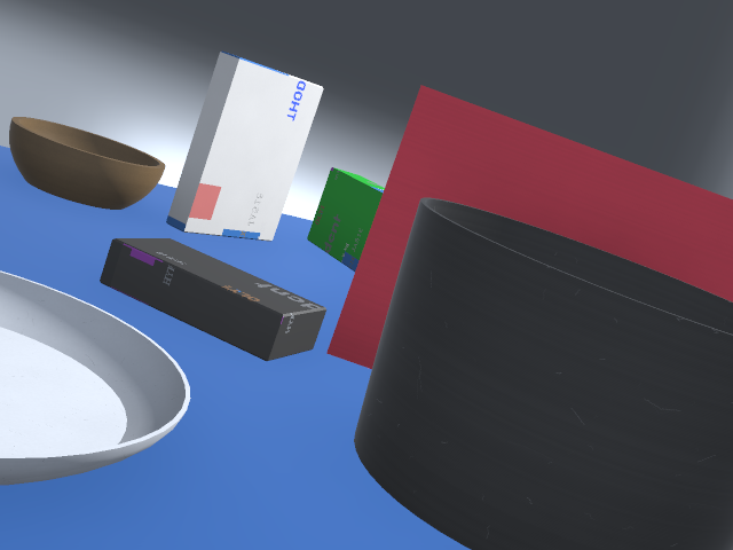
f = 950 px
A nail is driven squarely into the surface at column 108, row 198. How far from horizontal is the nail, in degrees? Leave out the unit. 38
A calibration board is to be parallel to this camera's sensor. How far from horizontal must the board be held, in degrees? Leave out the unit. 80
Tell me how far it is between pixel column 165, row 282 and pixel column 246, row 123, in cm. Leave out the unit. 19.2
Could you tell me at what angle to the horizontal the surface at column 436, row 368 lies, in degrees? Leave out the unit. 86
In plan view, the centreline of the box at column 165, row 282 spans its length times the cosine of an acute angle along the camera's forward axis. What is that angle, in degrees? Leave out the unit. 70
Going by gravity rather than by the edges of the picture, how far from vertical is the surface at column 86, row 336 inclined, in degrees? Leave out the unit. 47
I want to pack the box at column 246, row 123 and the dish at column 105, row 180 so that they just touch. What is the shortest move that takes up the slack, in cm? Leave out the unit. 1.0
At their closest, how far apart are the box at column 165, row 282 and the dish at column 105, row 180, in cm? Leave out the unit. 10.7
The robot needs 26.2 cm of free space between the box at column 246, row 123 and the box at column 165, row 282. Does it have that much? No
